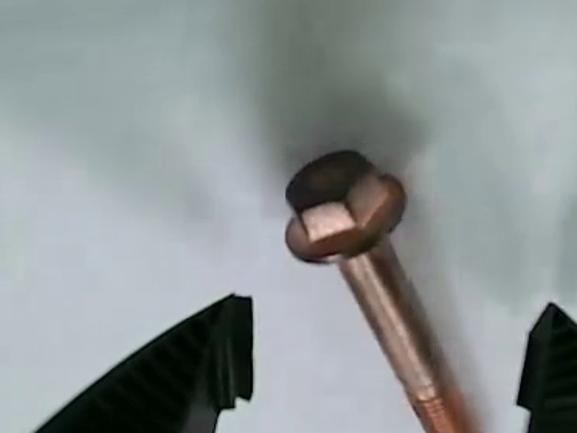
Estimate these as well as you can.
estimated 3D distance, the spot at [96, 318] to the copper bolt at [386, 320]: 6.9 centimetres.
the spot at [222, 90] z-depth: 12.8 centimetres.
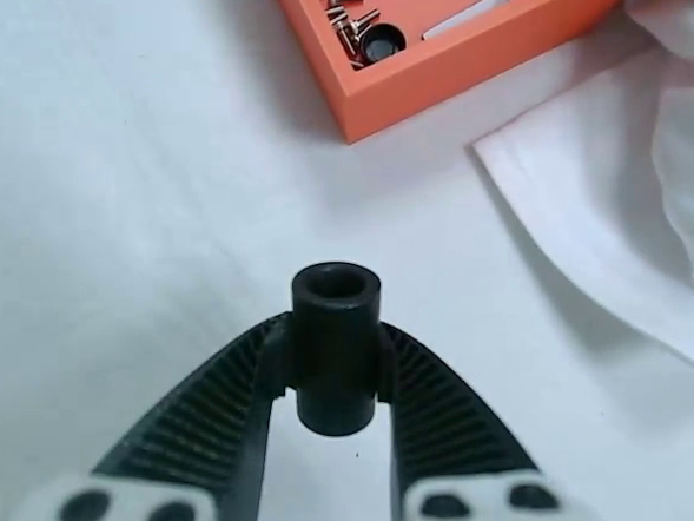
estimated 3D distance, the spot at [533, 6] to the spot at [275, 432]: 15.6 centimetres.
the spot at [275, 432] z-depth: 18.8 centimetres.
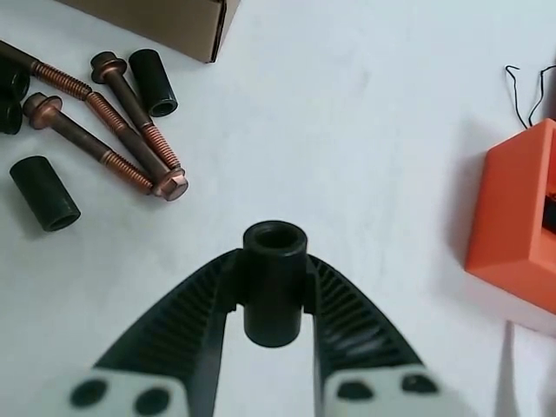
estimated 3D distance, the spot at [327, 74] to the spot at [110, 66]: 13.7 centimetres.
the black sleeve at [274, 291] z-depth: 12.2 centimetres.
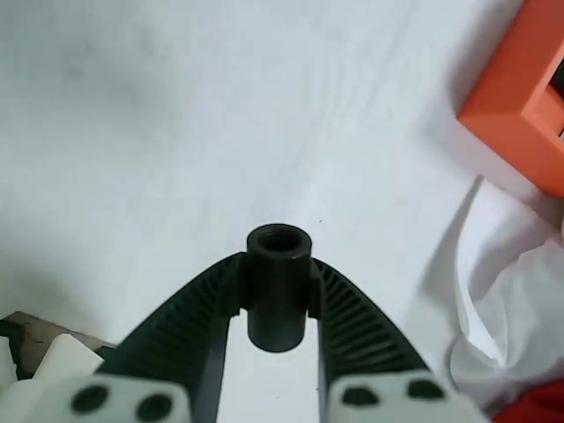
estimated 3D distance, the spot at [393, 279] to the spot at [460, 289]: 4.2 centimetres.
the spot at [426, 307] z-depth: 27.2 centimetres.
